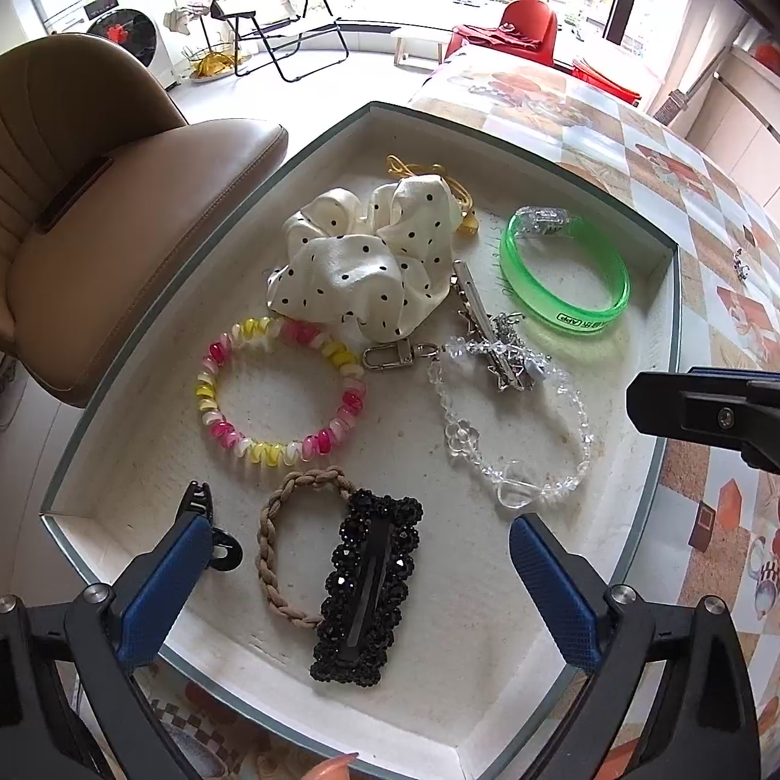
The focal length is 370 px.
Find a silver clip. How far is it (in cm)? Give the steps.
Position in the image: (407, 353)
Edge pixels: (362, 363), (436, 344)
Size in the image = √((436 − 362)² + (363 − 344)²) = 76 px
Actual size ≈ 3.2 cm
Distance = focal length × actual size ÷ size in the image = 370 × 3.2 ÷ 76 = 15.6 cm
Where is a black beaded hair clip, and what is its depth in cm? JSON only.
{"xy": [367, 586], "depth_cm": 12.1}
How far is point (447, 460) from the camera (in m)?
0.143
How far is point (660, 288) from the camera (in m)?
0.154
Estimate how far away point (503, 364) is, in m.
0.146
